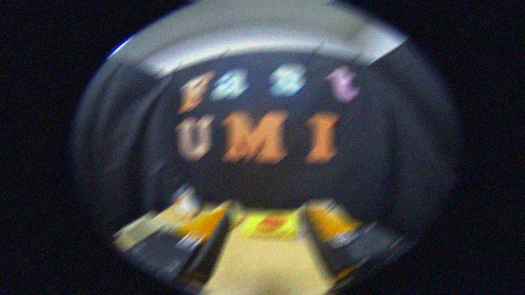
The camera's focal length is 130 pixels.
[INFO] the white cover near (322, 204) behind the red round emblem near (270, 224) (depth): 86 mm
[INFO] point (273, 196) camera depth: 834 mm
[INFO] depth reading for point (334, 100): 693 mm
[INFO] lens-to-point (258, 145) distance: 814 mm
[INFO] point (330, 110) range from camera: 707 mm
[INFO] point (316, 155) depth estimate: 757 mm
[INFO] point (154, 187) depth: 837 mm
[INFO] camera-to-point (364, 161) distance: 696 mm
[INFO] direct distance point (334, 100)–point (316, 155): 416 mm
